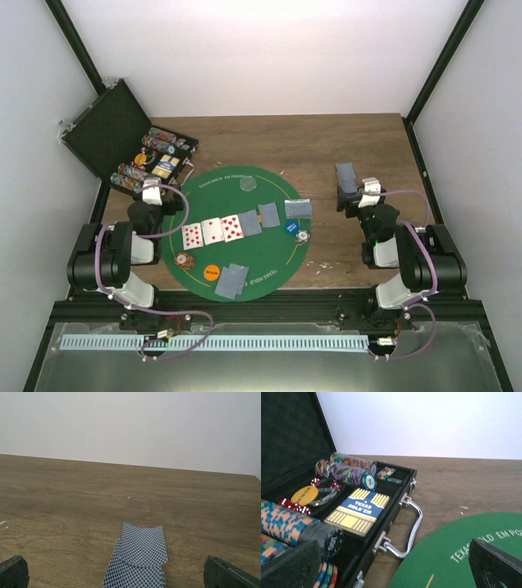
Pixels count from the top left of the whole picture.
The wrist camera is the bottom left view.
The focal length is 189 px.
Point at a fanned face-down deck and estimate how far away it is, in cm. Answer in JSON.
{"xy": [138, 575], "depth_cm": 21.0}
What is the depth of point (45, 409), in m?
0.473
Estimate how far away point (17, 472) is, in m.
0.453
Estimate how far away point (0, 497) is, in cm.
36.0
